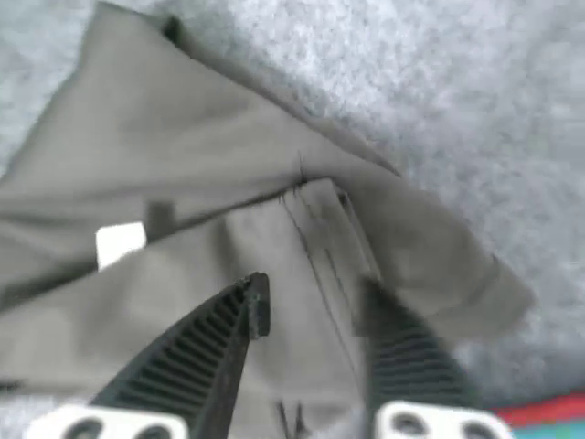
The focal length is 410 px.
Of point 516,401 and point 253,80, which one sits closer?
point 253,80

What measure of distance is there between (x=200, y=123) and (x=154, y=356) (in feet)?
0.27

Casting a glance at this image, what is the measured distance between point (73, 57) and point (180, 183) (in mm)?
61

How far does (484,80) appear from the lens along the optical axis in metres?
0.16

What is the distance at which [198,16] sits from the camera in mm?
149

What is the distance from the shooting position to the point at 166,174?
0.482ft

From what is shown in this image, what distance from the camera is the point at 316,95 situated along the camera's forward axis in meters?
0.16

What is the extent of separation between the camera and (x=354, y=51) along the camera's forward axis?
0.506ft

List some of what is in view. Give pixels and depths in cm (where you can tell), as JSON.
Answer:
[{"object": "small white label", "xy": [120, 241]}, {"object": "olive shirt", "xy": [183, 183], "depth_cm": 14.9}]

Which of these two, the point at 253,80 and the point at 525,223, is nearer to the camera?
the point at 253,80

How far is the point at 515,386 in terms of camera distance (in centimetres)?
19.9

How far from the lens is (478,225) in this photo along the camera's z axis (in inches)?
6.92

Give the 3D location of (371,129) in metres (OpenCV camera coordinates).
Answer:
(0.028, -0.036, 0.163)

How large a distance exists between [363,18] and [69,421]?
0.488 feet

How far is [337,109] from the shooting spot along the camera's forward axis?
0.524ft

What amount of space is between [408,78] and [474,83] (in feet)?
0.09

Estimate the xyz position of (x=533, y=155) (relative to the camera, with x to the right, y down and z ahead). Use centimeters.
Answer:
(9.4, -2.6, 16.8)

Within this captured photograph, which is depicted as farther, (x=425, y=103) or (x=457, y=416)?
(x=425, y=103)
